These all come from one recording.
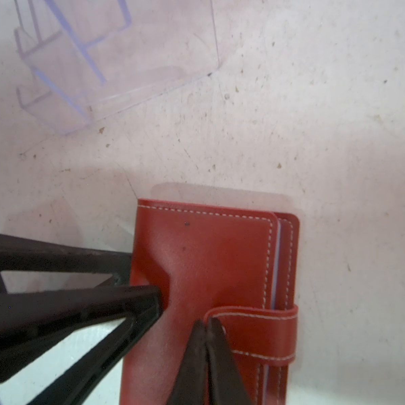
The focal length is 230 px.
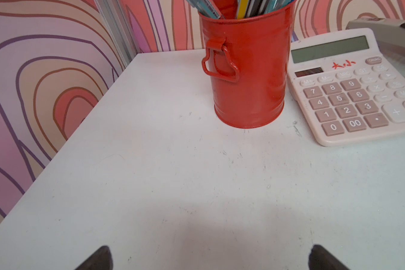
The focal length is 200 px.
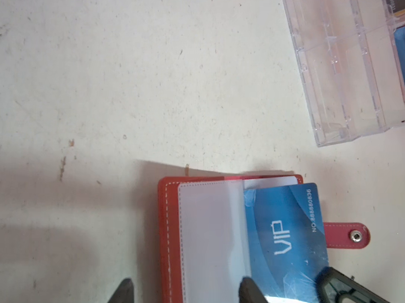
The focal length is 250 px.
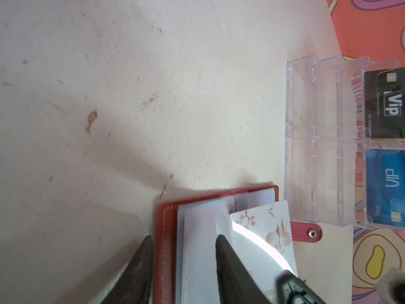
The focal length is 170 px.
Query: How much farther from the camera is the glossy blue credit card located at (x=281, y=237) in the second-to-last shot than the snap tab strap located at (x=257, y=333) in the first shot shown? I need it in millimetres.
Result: 73 mm
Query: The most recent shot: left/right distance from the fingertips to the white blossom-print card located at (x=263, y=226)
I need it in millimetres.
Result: 67 mm right
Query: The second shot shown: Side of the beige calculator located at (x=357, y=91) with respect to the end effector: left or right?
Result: Right
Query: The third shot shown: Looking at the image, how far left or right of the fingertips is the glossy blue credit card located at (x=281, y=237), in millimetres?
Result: 64 mm right
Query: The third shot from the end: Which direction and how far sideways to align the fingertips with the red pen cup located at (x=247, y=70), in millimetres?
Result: 38 mm right
